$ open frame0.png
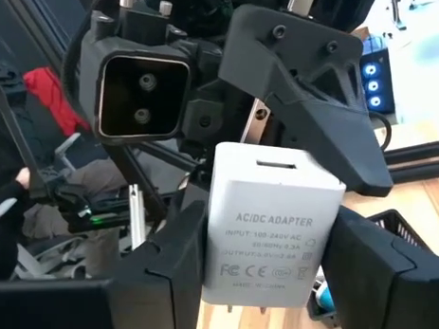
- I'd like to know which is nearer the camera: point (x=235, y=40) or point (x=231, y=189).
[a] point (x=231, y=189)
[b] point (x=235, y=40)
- a
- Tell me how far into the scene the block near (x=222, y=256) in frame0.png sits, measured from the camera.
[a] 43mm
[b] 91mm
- b
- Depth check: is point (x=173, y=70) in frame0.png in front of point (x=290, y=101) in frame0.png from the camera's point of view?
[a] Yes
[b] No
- b
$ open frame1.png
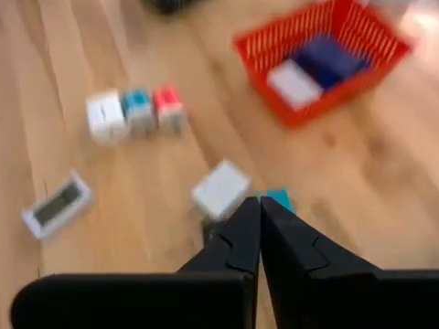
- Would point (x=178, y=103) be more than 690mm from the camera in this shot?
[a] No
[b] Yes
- a
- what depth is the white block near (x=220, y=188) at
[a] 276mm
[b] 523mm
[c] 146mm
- a
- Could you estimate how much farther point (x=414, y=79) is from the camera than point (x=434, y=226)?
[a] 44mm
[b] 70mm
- b
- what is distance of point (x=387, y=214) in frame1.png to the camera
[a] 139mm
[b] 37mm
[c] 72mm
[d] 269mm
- d
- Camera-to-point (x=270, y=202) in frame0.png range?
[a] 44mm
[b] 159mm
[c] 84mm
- c
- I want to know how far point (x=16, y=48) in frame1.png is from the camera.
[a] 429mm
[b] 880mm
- a
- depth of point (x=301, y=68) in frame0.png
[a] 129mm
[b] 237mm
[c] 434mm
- a
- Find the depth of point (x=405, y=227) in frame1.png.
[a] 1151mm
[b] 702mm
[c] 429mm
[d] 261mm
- d
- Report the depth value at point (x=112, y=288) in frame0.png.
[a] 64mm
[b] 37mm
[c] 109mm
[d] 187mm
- b
